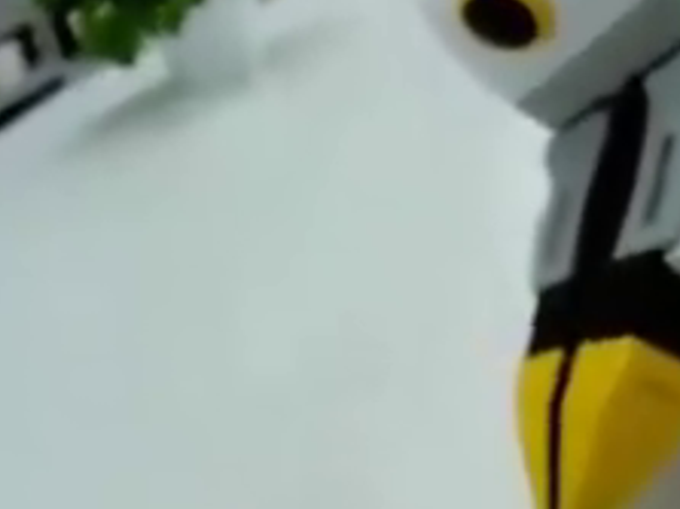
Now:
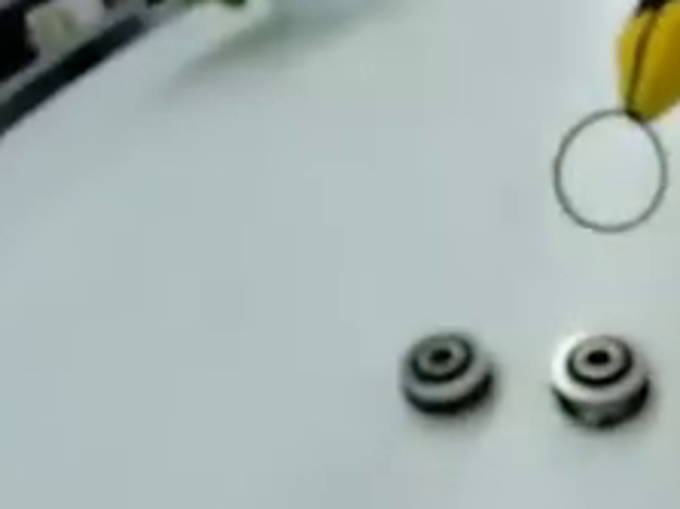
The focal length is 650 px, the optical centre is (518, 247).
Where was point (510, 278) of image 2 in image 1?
[410, 444]
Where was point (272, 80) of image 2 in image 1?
[156, 149]
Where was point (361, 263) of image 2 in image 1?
[211, 409]
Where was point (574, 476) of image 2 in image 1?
out of view
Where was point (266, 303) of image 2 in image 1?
[92, 460]
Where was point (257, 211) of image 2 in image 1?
[103, 322]
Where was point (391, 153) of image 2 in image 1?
[268, 245]
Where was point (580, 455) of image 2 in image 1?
out of view
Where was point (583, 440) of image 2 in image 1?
out of view
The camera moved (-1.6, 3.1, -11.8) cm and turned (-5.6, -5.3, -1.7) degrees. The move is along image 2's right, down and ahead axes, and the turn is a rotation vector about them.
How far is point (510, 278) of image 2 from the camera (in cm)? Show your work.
In image 1: (410, 444)
Lens distortion: too large to triangulate
Depth ~ 35.6 cm
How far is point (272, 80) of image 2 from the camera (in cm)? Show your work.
In image 1: (156, 149)
Lens distortion: too large to triangulate
Depth ~ 71.4 cm
